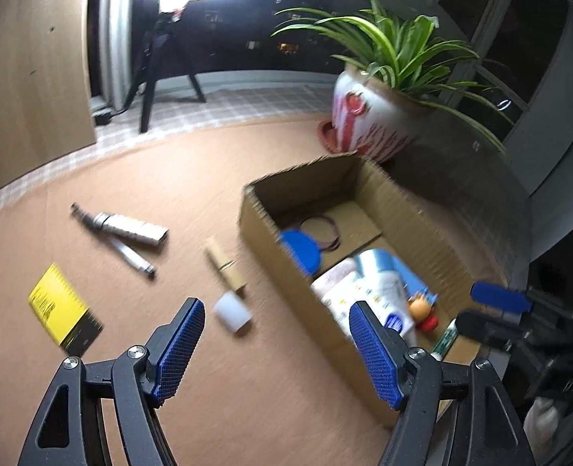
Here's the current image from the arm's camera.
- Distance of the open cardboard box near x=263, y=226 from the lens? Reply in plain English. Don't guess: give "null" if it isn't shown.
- The distance between the lens and the open cardboard box near x=263, y=226 is 196 mm.
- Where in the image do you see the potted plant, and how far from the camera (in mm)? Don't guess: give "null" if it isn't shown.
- x=372, y=121, 299 mm
